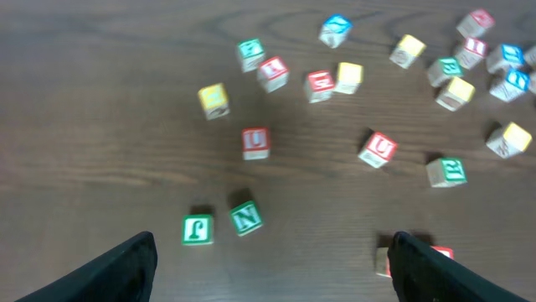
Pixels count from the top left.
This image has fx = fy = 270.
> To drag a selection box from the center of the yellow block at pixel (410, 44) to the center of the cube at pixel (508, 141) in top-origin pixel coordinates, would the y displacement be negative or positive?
positive
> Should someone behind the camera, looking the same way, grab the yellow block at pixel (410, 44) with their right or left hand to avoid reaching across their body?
right
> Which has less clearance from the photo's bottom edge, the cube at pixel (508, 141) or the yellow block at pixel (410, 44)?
the cube
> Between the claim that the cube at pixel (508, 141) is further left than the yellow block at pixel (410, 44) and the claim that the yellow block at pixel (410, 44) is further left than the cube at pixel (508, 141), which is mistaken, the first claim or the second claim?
the first claim
